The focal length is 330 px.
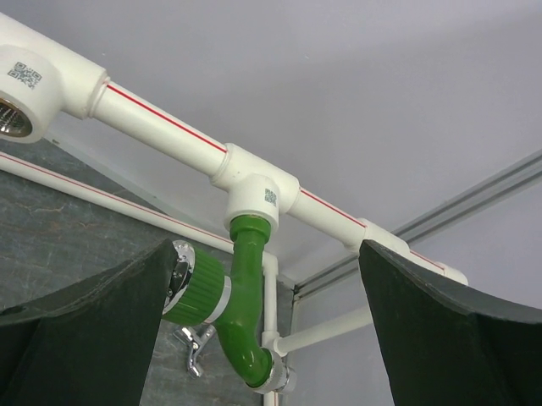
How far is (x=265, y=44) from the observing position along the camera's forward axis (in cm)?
44.5

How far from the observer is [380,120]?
491 millimetres

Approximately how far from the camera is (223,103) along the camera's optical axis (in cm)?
51.4

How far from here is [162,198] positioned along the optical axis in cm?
67.2

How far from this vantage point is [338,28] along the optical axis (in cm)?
41.8

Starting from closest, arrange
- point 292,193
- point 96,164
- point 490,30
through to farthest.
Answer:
1. point 292,193
2. point 490,30
3. point 96,164

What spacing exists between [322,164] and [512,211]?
295 millimetres

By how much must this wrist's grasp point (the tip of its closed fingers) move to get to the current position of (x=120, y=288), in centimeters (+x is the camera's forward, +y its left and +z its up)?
(-5.0, 4.3, -0.5)

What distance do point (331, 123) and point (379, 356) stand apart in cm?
38.5

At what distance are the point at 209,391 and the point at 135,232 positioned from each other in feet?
0.972

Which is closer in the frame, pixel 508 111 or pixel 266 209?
pixel 266 209

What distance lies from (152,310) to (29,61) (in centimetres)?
13.8

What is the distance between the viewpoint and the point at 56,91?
169mm

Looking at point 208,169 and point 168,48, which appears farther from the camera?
point 168,48

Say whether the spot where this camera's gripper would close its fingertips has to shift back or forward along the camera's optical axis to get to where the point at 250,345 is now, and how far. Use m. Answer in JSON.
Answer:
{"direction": "forward", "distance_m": 0.023}

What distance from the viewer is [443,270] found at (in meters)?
0.359

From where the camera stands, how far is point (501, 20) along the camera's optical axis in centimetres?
38.5

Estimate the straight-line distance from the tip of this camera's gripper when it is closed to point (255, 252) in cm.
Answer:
5.7

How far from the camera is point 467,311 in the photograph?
2.88 inches

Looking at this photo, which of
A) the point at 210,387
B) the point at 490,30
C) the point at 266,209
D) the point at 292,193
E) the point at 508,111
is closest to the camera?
the point at 266,209

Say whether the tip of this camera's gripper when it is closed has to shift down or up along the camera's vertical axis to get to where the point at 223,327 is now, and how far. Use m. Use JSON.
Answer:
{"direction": "down", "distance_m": 0.043}

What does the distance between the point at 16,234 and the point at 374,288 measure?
532 mm

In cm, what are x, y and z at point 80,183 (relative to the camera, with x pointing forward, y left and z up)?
(55.2, 31.8, 3.4)

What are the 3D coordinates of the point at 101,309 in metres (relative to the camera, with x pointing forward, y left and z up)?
(0.088, 0.045, -0.028)

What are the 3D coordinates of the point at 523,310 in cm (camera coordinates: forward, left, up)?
(7.4, -5.8, -2.4)

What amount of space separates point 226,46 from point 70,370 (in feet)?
1.508

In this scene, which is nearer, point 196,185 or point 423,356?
point 423,356
